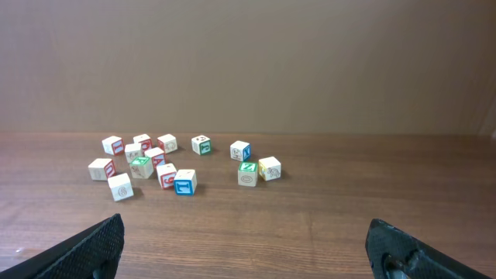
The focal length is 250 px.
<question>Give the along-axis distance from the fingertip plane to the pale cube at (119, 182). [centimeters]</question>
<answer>That'd be 26cm.</answer>
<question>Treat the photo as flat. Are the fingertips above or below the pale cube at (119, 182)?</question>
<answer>In the photo, the fingertips are below the pale cube at (119, 182).</answer>
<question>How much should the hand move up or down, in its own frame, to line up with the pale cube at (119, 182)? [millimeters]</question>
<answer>The up/down offset of the pale cube at (119, 182) from the tool axis, in the gripper's frame, is 159mm down.</answer>
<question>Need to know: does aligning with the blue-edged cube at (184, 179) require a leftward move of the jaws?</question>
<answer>Yep</answer>
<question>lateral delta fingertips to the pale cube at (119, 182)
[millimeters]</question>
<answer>204mm to the left or so.</answer>
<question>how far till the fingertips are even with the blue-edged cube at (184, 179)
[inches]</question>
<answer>Roughly 11in.</answer>
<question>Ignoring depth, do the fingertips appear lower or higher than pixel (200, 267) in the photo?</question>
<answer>In the photo, the fingertips appear higher than pixel (200, 267).</answer>
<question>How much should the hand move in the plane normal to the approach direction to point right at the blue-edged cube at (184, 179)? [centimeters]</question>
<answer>The gripper should go 10cm to the left and 16cm down.</answer>
